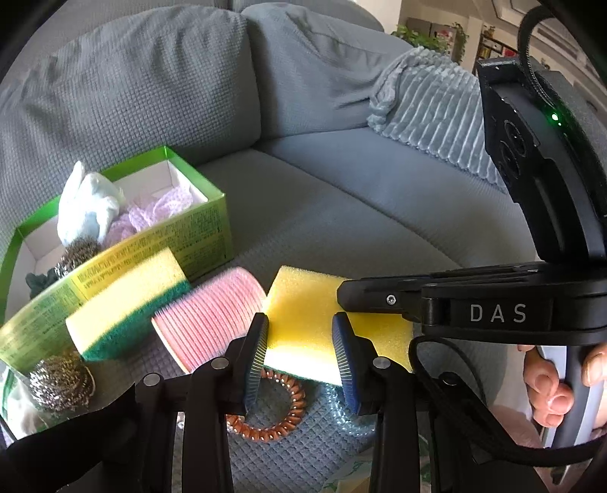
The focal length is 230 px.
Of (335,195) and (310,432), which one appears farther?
(335,195)

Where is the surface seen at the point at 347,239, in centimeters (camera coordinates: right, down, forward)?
(4.9, -1.8, 24.7)

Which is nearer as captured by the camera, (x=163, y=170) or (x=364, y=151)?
(x=163, y=170)

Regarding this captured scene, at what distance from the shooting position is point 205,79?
0.256 m

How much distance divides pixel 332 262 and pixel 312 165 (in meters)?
0.228

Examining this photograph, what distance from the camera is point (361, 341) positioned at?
0.086 metres

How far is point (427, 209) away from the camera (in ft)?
1.035

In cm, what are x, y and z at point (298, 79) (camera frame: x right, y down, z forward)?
(-0.7, -35.7, 37.0)

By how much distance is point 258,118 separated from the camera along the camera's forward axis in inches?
15.68

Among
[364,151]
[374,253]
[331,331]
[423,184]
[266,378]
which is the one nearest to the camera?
[331,331]

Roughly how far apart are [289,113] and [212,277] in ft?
1.290

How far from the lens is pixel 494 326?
0.054m

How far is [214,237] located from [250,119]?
31.0cm

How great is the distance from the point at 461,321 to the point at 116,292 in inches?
6.94

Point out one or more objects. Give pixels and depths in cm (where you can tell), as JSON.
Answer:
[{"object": "green box", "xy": [197, 228], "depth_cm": 16.6}, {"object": "clear spiral tie", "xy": [342, 413]}, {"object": "yellow-green sponge", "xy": [129, 303], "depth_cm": 10.9}, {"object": "orange spiral hair tie", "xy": [277, 413]}, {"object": "steel scourer", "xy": [61, 383]}, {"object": "pink hair roller", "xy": [213, 319], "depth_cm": 11.6}]

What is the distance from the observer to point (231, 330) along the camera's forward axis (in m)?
0.120

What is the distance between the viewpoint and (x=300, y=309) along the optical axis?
120mm

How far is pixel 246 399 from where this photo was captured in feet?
0.202
